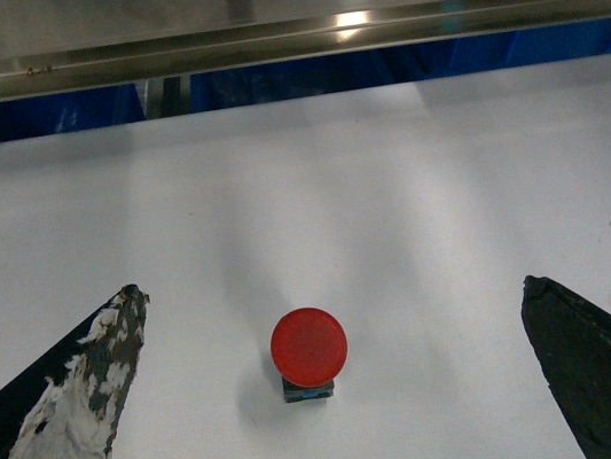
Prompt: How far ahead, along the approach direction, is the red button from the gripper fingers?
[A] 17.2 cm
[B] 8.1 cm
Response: B

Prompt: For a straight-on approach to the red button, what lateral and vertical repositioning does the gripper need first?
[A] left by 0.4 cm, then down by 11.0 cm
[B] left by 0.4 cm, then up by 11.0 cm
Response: A

